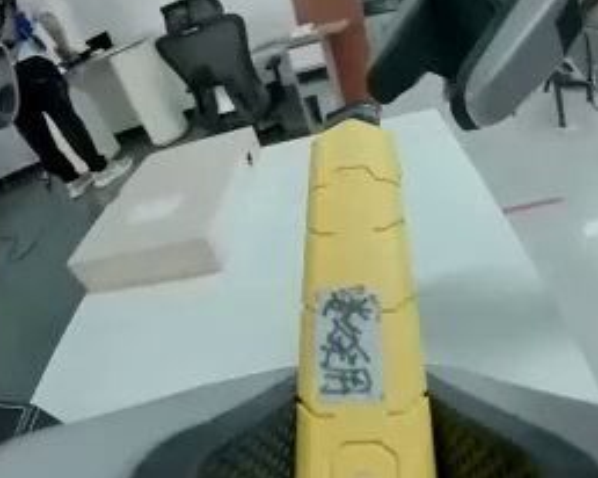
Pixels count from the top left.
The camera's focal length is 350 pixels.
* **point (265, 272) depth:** 43.0cm.
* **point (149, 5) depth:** 210.5cm.
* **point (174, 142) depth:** 242.7cm.
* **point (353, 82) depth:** 230.3cm.
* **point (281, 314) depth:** 37.5cm.
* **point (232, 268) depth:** 45.6cm.
